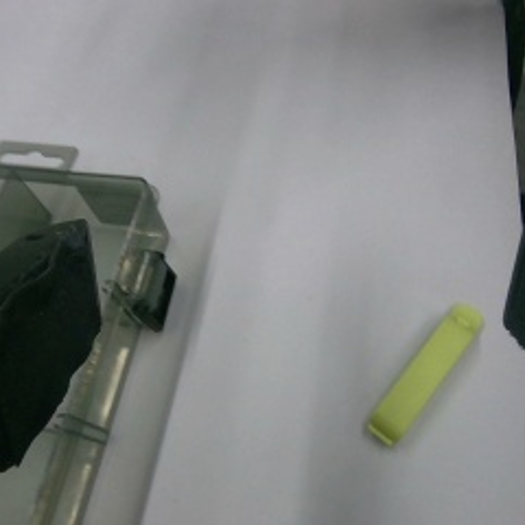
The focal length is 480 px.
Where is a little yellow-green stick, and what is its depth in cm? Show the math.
Position in the image: (425, 372)
Edge pixels: (379, 436), (472, 309)
Size in the image = √((472 - 379)² + (436 - 309)²) = 157 px
True size ≈ 6.4 cm
Distance = focal length · true size / size in the image = 480 · 6.4 / 157 = 19.6 cm
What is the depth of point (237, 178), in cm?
24.6
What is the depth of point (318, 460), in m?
0.18
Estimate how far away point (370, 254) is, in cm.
21.8
